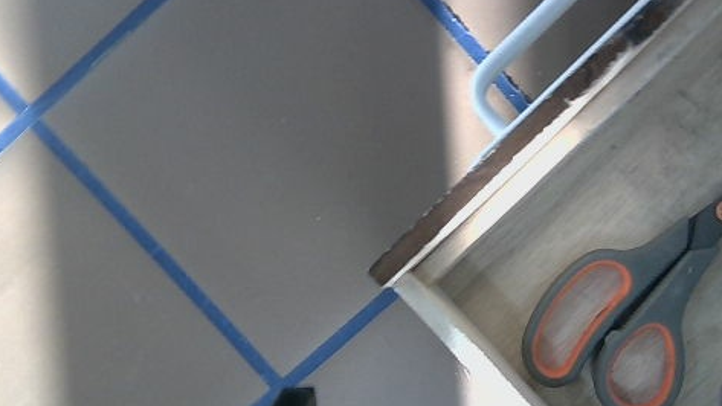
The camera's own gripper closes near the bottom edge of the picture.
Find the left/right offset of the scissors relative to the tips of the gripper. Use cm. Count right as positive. 5.0
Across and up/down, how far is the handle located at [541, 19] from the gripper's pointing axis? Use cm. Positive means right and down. 1.6, -9.3
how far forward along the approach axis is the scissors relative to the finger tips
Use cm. 15.7
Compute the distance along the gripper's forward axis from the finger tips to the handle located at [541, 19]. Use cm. 16.0
